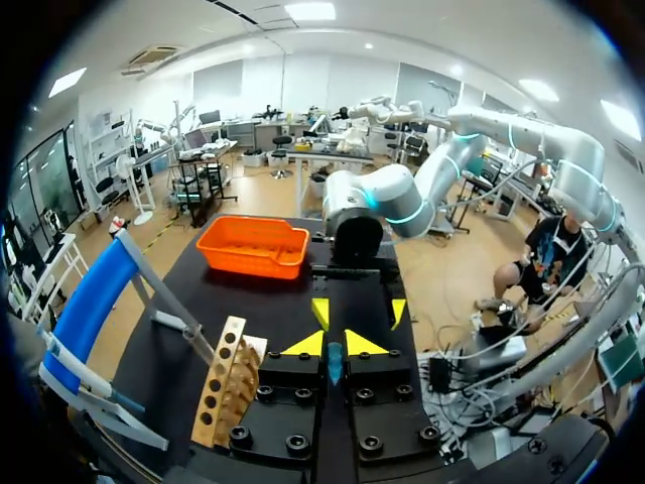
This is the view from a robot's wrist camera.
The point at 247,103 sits 4.03 meters from the camera.
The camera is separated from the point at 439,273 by 1.75 meters.
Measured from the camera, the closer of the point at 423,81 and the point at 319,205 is the point at 319,205.
